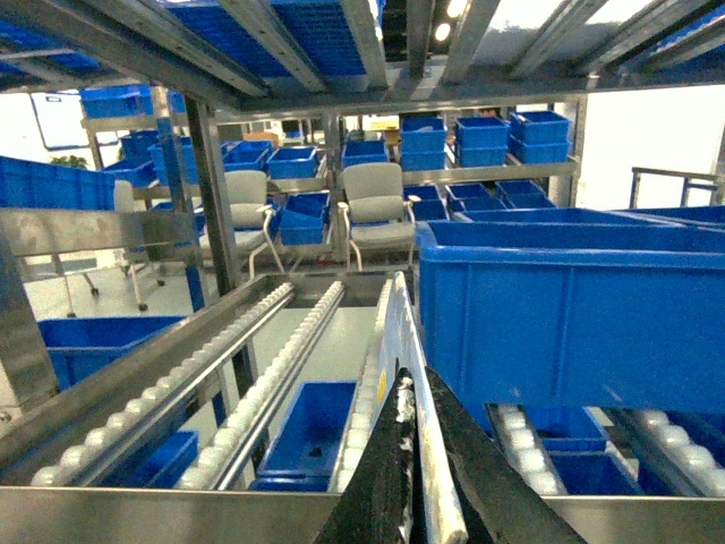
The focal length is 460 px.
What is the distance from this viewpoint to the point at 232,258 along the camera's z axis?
1115 mm

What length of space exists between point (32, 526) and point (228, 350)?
45.6 centimetres

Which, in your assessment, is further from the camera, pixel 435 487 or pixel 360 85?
pixel 360 85

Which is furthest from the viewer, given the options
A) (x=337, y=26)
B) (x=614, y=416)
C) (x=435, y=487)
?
(x=337, y=26)

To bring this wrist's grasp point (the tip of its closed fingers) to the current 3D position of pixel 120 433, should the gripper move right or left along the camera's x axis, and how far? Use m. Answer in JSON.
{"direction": "left", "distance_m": 0.303}

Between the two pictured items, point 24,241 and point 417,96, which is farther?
point 417,96

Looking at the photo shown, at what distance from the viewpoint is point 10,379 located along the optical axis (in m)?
0.500

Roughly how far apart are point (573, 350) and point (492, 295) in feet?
0.355

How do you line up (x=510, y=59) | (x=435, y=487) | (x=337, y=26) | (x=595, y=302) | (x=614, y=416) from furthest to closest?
1. (x=510, y=59)
2. (x=337, y=26)
3. (x=614, y=416)
4. (x=595, y=302)
5. (x=435, y=487)

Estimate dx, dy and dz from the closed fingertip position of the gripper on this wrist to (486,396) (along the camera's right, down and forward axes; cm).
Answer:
(11.6, 10.4, 39.8)

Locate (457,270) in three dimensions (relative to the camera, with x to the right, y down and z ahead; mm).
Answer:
(85, -10, 462)

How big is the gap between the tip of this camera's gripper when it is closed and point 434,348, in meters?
0.398

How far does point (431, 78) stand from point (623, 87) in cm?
45.1

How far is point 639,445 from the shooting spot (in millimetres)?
494

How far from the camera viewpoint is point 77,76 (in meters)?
1.008

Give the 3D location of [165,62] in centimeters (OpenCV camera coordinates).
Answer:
(-35.1, -37.0, 76.8)

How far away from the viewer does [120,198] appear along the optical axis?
1.183 m

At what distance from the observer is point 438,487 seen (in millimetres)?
70

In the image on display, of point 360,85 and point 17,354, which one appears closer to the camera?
point 17,354

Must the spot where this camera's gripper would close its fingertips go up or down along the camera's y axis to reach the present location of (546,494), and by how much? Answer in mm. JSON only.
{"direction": "down", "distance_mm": 146}

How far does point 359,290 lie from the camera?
126.0 cm

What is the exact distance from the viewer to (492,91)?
3.485ft

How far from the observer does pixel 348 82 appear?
1.065 meters

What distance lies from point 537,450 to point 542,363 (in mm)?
90

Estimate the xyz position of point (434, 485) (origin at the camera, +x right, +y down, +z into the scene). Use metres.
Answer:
(0.010, 0.032, 0.071)

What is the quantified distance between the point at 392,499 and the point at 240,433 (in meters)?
0.509

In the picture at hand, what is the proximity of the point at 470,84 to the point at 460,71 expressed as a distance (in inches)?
4.52
